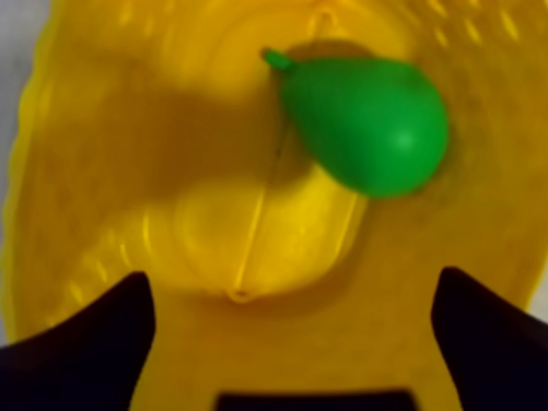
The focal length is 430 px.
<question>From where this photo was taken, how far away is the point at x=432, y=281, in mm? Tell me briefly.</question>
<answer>Close to 198 millimetres.</answer>
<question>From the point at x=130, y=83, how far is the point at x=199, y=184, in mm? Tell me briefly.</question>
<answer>Estimated: 70 millimetres.</answer>
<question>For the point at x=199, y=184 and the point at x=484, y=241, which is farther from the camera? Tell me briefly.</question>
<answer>The point at x=199, y=184 is the farther one.</answer>
